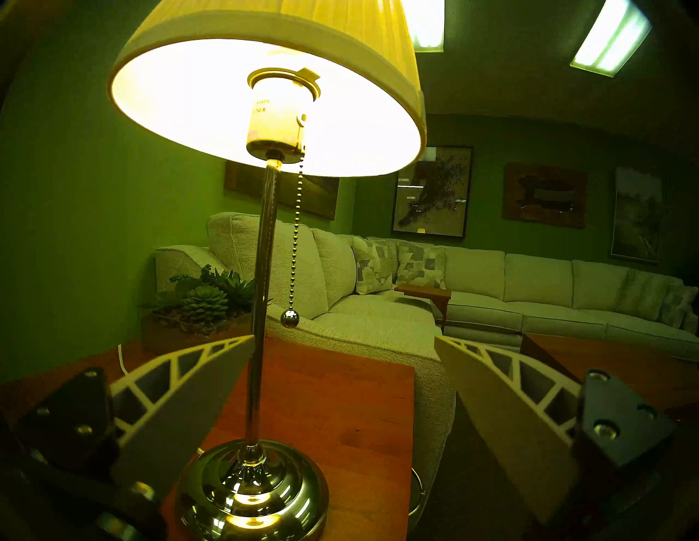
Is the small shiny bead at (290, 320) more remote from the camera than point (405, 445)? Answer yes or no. no
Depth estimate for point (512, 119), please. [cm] Looks like 253.3cm.
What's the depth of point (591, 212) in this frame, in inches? Close to 91.9in.
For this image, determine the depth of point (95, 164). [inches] It's about 23.6in away.
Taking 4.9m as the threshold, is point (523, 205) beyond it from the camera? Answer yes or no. no
